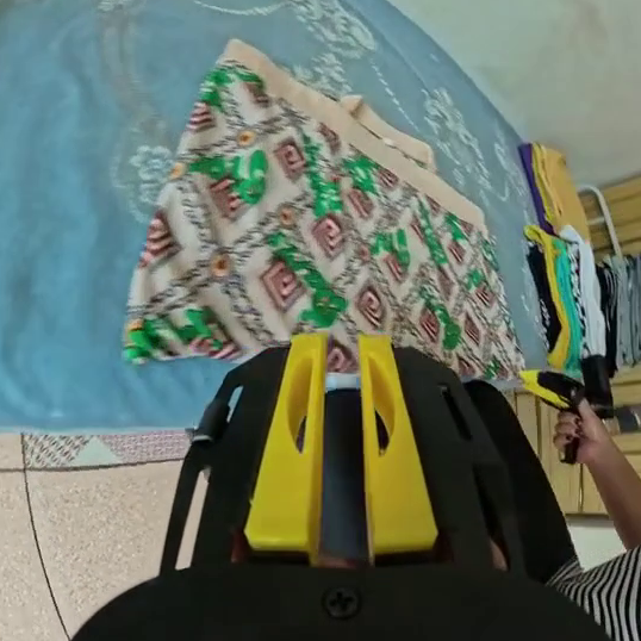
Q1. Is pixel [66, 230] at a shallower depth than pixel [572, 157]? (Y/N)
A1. Y.

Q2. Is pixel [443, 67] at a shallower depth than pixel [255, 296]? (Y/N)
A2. N.

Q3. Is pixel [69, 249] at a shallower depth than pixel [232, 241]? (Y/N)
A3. Y.

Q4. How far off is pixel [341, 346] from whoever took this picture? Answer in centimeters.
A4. Approximately 36.1 centimetres.

